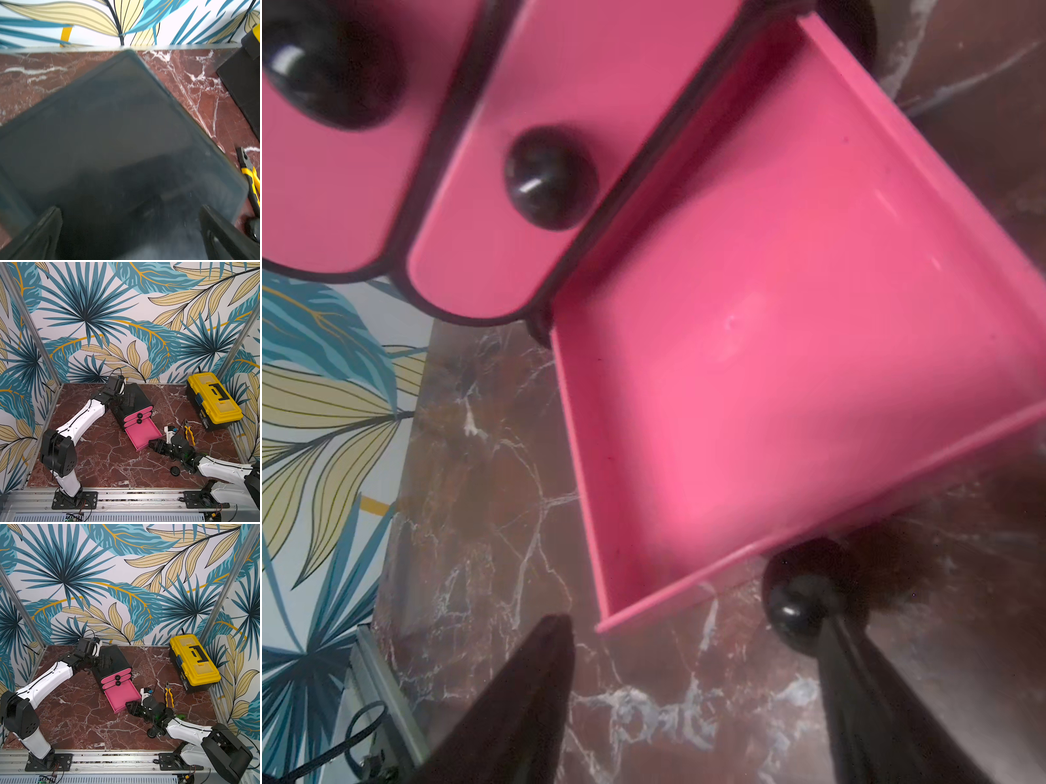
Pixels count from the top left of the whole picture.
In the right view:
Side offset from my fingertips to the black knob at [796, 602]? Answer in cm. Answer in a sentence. In the left-right direction, the black knob at [796, 602] is displaced from the claw by 2.8 cm to the right.
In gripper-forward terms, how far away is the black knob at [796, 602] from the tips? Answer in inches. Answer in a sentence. Along the gripper's pointing direction, the black knob at [796, 602] lies ahead of the fingertips by 0.9 in.
